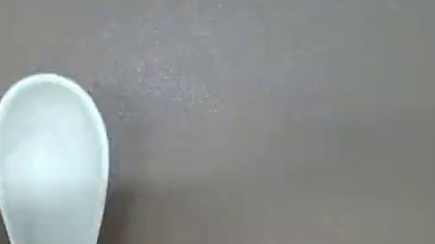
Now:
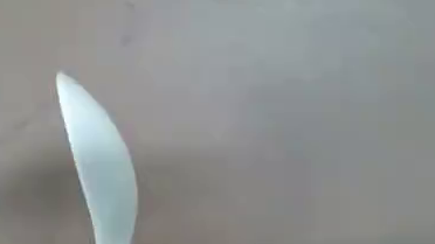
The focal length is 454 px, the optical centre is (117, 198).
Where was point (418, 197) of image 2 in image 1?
[221, 188]
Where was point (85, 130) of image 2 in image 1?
moved
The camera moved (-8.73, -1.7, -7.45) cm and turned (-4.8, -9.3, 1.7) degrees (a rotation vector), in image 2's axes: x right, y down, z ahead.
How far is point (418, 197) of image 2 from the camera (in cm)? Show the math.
Match in image 1: (221, 188)
Lens distortion: small
Corrected for the turn = (221, 188) rotated by (4.8, 9.3, -1.7) degrees = (302, 144)
Shift in x = 302 - 418 = -116 px
Pixels from centre = 302 - 117 = 185 px
Depth = (focal length * move right - pixels from centre * move ahead) / shift = (454 * (-8.73) - 185 * (-7.45)) / (-116) = (-3963.42 - (-1378.25)) / (-116) = -2585.17 / (-116) = 22.3 cm
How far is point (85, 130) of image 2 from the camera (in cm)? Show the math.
Match in image 1: it moved, so can't triangulate
Depth ≈ 14.3 cm
